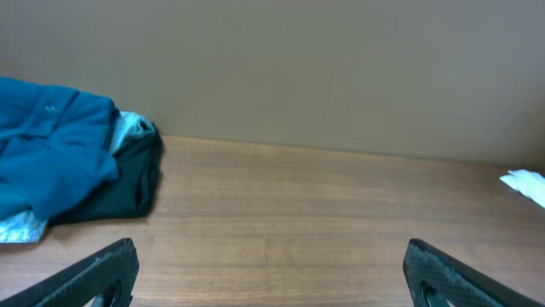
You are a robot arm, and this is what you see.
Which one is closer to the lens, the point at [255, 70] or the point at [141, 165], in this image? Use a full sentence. For the point at [255, 70] versus the point at [141, 165], closer to the camera is the point at [141, 165].
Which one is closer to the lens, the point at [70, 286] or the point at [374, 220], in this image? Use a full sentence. For the point at [70, 286] versus the point at [374, 220], closer to the camera is the point at [70, 286].
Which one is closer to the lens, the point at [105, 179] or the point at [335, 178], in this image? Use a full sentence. For the point at [105, 179] versus the point at [335, 178], closer to the camera is the point at [105, 179].
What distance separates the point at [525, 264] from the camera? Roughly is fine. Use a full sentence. The estimated depth of the point at [525, 264] from the camera is 48 centimeters.
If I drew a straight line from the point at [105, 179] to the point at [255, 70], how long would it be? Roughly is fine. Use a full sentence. The point at [105, 179] and the point at [255, 70] are 32 centimeters apart.
